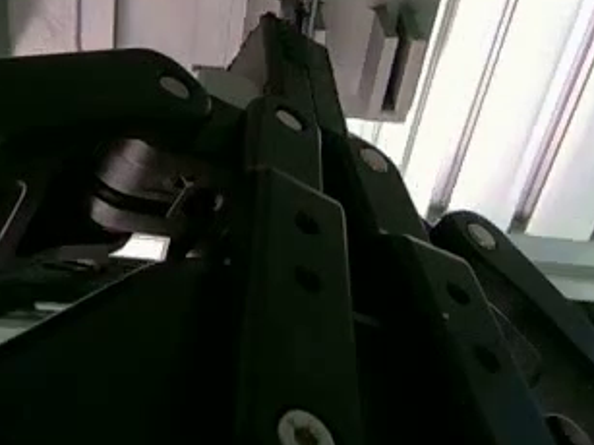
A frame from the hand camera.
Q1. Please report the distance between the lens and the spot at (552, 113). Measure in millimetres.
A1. 326

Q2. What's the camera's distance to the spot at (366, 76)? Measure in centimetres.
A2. 29.2

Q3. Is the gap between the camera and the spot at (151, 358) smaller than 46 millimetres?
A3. no

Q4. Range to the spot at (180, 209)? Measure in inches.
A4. 4.4

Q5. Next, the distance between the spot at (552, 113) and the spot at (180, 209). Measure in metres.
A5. 0.250

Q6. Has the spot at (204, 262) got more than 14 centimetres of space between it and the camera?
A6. no

